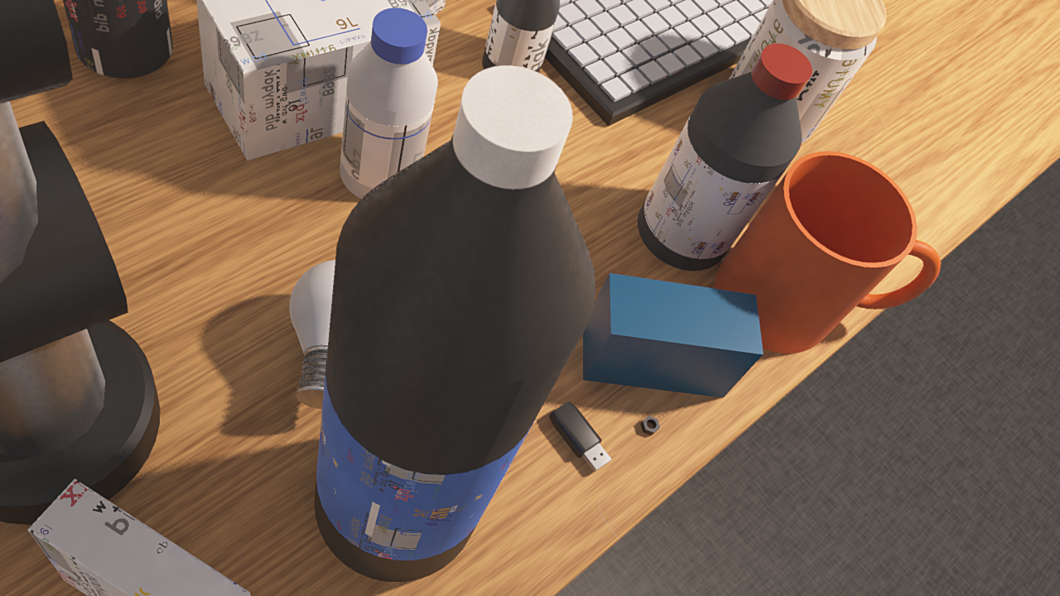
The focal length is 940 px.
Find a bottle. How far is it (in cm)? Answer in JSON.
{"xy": [725, 161], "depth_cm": 54.4}
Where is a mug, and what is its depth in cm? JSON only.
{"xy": [813, 274], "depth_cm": 54.4}
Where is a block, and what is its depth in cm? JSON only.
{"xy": [671, 336], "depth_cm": 53.1}
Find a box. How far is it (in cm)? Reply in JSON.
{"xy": [288, 64], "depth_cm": 54.8}
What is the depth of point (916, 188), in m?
0.72
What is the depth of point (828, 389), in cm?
175.9
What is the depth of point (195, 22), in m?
0.65
